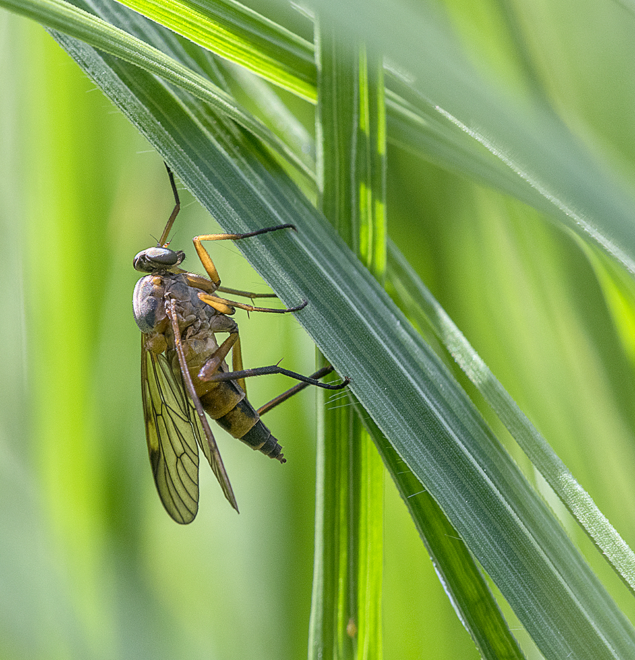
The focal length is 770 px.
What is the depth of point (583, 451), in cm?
3.8
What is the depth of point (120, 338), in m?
0.046
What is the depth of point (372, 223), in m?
0.031
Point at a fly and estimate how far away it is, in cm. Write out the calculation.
Position in the image: (196, 369)
Endpoints: (167, 166), (193, 517)
Apparent size = √((193 − 167)² + (517 − 166)²) = 352 px
Real size ≈ 2.0 cm
Depth = focal length × real size / apparent size = 770 × 2.0 / 352 = 4.4 cm
